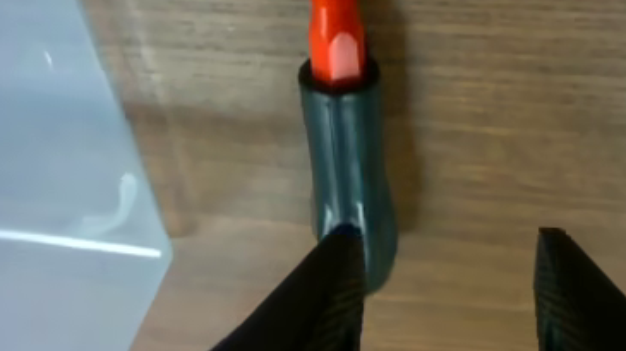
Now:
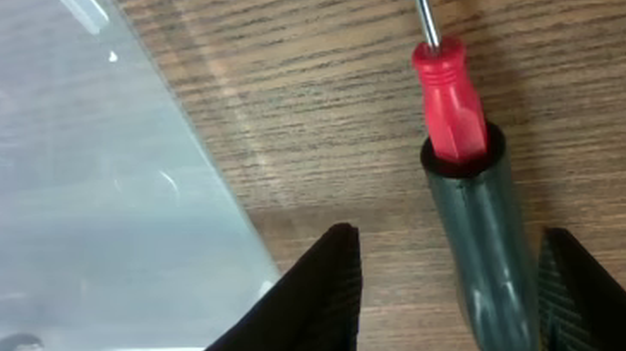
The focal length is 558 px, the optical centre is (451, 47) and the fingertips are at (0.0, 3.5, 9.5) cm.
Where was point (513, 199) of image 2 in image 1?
[379, 134]
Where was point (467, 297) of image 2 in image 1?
[319, 213]
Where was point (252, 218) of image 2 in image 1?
[126, 109]
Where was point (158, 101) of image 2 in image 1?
out of view
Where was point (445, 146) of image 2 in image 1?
[323, 68]
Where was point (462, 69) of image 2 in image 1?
out of view
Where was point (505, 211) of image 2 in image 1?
[368, 140]
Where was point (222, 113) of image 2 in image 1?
out of view
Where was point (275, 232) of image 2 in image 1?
[147, 126]
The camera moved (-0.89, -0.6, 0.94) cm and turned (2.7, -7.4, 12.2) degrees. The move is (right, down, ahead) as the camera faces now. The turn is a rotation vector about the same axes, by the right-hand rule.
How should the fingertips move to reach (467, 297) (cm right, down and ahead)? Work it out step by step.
Same point in image 1: (319, 213)
Lens distortion: small
Corrected for the turn = (319, 213) rotated by (-2.7, 7.4, -12.2) degrees = (432, 255)
Disparity in y = 255 - 297 = -42 px
Pixels from centre = 255 - 47 = 208 px
Depth = (focal length * move down - pixels from centre * move ahead) / disparity = (558 * (-0.6) - 208 * 0.94) / (-42) = (-334.8 - 195.52) / (-42) = -530.32 / (-42) = 12.6 cm
Right of the camera = (x - centre x) * depth / focal length = (467 - 451) * 12.6 / 558 = 0.4 cm
Down from the camera = (y - centre y) * depth / focal length = (297 - 47) * 12.6 / 558 = 5.6 cm
Offset = (right, down, depth) - fingertips = (0.4, 5.6, 12.6) - (0.0, 3.5, 9.5) = (0.4, 2.1, 3.1) cm
Between the fingers? no
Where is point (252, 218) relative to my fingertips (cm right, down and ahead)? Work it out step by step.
Same point in image 1: (126, 109)
Lens distortion: small
Corrected for the turn = (126, 109) rotated by (-2.7, 7.4, -12.2) degrees = (235, 188)
Disparity in y = 188 - 218 = -30 px
Pixels from centre = 188 - 47 = 141 px
Depth = (focal length * move down - pixels from centre * move ahead) / disparity = (558 * (-0.6) - 141 * 0.94) / (-30) = (-334.8 - 132.54) / (-30) = -467.34 / (-30) = 15.6 cm
Right of the camera = (x - centre x) * depth / focal length = (252 - 451) * 15.6 / 558 = -5.6 cm
Down from the camera = (y - centre y) * depth / focal length = (218 - 47) * 15.6 / 558 = 4.8 cm
Offset = (right, down, depth) - fingertips = (-5.6, 4.8, 15.6) - (0.0, 3.5, 9.5) = (-5.6, 1.3, 6.1) cm
Between the fingers? no
